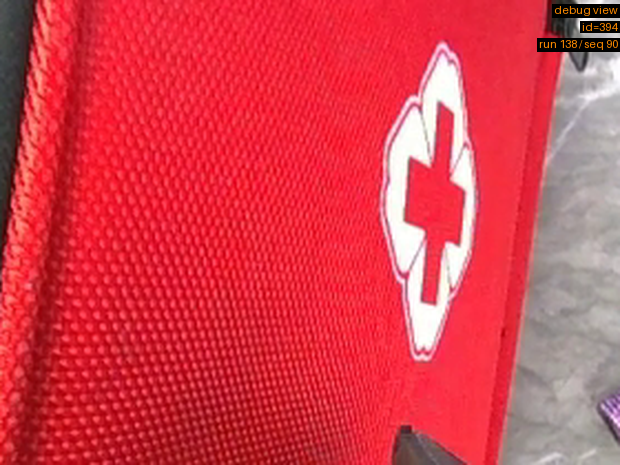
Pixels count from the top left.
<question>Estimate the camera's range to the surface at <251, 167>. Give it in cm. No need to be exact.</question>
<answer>roughly 14 cm</answer>
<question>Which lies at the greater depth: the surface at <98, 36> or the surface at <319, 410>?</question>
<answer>the surface at <319, 410></answer>
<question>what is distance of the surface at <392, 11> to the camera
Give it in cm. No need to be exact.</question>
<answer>roughly 19 cm</answer>
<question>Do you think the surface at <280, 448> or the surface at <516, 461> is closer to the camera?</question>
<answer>the surface at <280, 448></answer>
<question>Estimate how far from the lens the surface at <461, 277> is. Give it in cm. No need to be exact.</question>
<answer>roughly 24 cm</answer>
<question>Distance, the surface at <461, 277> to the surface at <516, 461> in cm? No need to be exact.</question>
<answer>roughly 16 cm</answer>
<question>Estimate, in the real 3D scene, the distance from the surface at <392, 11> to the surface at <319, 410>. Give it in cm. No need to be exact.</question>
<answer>roughly 8 cm</answer>
